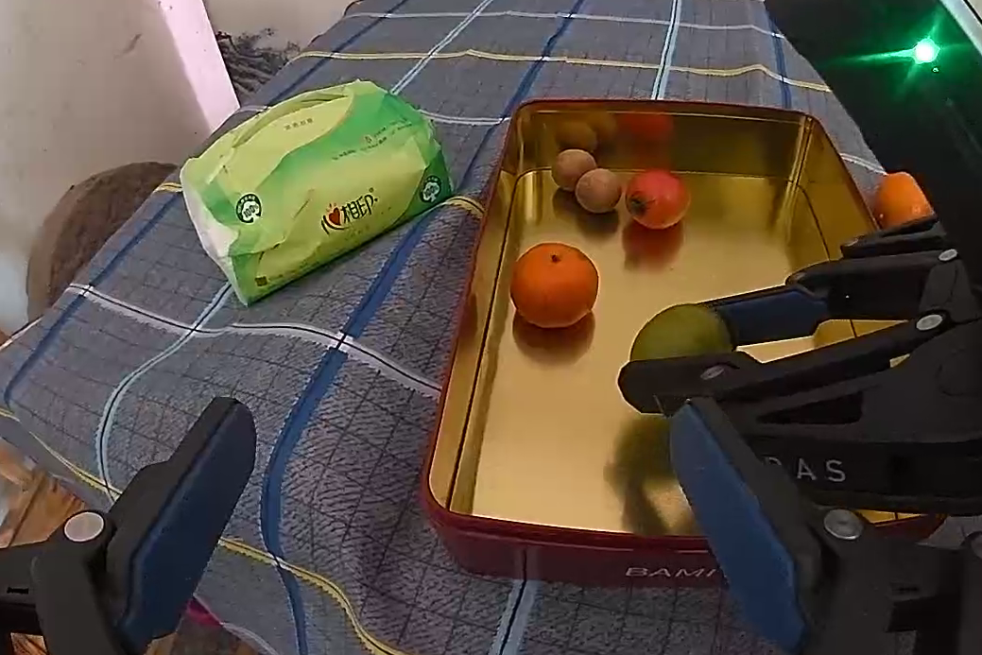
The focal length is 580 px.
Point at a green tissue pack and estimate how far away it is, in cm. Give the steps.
Pixel: (322, 172)
Opposite edges: (199, 237), (424, 118)
Size in the image = sqrt((424 - 199)^2 + (237 - 118)^2) = 255 px
Physical size: about 13.7 cm
Distance = focal length * physical size / size in the image = 580 * 13.7 / 255 = 31.2 cm
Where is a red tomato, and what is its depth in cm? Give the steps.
Pixel: (653, 198)
Opposite edges: (643, 171), (670, 225)
Size in the image = sqrt((670 - 643)^2 + (225 - 171)^2) = 60 px
Physical size: about 3.1 cm
Distance = focal length * physical size / size in the image = 580 * 3.1 / 60 = 30.0 cm
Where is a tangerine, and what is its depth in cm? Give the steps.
Pixel: (553, 287)
Opposite edges: (511, 280), (597, 291)
Size in the image = sqrt((597 - 511)^2 + (291 - 280)^2) = 87 px
Physical size: about 3.7 cm
Distance = focal length * physical size / size in the image = 580 * 3.7 / 87 = 24.7 cm
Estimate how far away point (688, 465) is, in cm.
9.8
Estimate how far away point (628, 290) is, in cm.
27.0
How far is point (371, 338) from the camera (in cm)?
24.6
